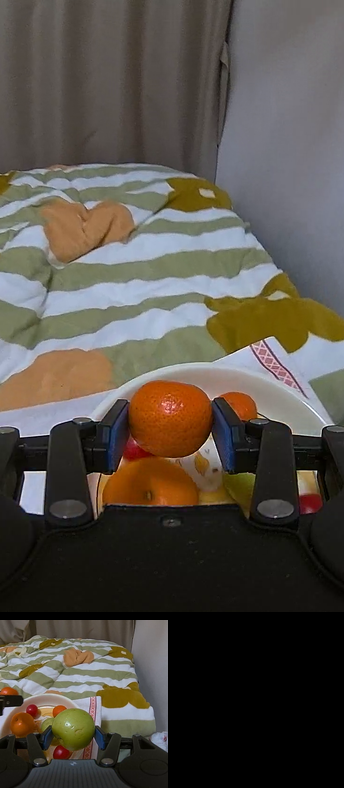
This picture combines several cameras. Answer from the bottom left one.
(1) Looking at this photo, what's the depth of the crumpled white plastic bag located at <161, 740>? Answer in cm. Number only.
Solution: 43.7
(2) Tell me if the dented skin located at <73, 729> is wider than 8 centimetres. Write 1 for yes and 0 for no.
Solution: 0
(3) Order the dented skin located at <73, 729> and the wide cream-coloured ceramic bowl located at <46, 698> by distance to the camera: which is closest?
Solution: dented skin
